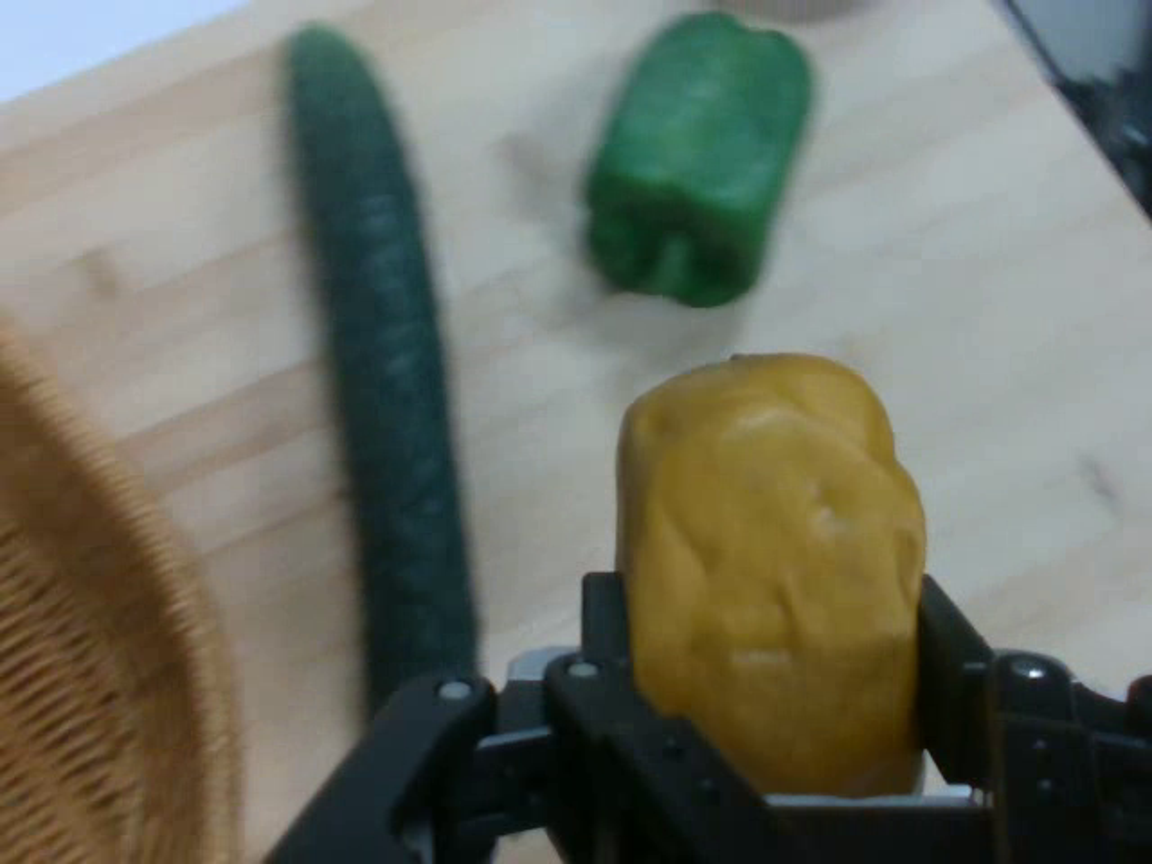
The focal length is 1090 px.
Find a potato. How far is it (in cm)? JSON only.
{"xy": [771, 564], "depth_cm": 15.0}
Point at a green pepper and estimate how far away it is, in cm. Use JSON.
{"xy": [699, 152], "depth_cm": 33.5}
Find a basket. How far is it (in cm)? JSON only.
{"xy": [80, 684], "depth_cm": 33.4}
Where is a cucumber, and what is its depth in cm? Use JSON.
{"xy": [382, 413], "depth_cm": 34.1}
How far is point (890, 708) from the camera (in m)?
0.149
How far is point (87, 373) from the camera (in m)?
0.371
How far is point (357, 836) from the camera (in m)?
0.102
